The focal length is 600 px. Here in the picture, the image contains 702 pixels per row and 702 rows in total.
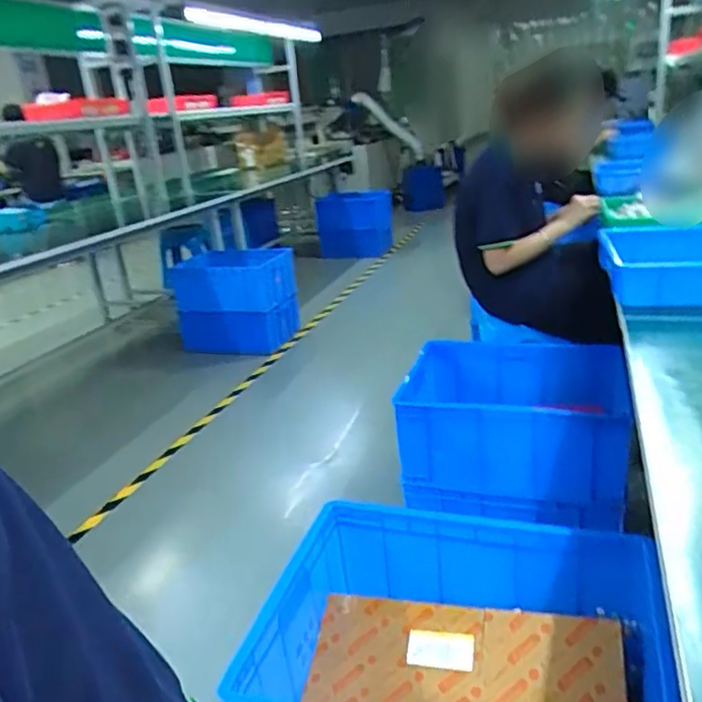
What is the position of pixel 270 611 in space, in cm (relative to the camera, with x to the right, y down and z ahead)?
(-11.4, 37.1, 86.2)

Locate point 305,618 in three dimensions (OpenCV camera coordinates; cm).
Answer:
(-7.2, 42.4, 96.0)

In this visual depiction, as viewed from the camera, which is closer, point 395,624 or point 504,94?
point 395,624

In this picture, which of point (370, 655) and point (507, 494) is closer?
point (370, 655)

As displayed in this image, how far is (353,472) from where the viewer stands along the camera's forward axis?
214.7cm

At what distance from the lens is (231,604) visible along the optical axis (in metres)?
1.933

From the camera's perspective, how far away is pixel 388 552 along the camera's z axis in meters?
1.029

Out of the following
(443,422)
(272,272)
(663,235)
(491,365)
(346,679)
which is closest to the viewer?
(346,679)

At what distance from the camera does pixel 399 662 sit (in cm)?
92.5

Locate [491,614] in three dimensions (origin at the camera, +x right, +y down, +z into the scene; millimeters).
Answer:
(216, 404, 928)

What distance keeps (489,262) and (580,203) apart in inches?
11.69

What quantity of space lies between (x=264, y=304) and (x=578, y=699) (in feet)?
7.413

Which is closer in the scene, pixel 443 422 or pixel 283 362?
pixel 443 422

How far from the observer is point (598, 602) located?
0.938 meters

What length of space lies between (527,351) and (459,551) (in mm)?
771

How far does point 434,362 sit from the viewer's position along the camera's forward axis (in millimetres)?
1689

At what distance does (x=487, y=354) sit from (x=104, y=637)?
1.500 meters

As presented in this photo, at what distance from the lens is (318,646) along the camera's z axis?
0.979 metres

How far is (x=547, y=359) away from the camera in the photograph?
1.618 metres

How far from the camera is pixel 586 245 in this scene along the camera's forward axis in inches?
69.71

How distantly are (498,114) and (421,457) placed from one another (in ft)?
3.582

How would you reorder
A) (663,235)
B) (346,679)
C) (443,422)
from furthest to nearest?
(443,422)
(663,235)
(346,679)

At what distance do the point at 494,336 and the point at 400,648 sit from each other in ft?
3.592
